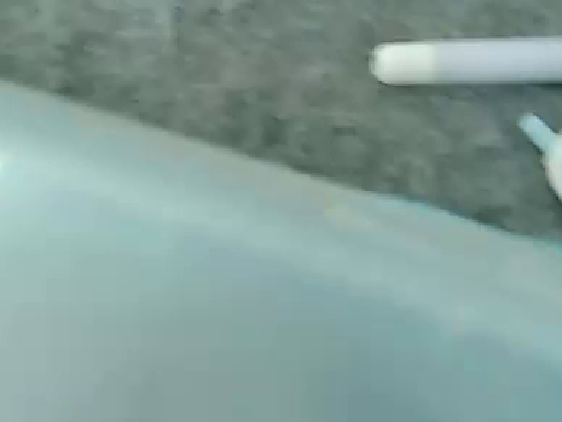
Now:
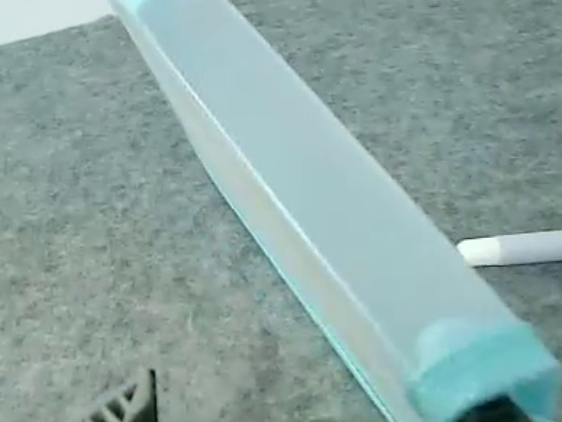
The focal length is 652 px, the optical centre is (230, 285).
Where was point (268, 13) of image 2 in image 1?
out of view
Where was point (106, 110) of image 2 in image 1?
out of view
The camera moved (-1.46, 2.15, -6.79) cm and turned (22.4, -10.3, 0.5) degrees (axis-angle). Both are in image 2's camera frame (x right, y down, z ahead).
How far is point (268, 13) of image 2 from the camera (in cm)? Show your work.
Same point in image 1: out of view, so can't triangulate
Depth ~ 35.7 cm
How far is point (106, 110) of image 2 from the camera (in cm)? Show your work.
Same point in image 1: out of view, so can't triangulate
Depth ~ 33.5 cm
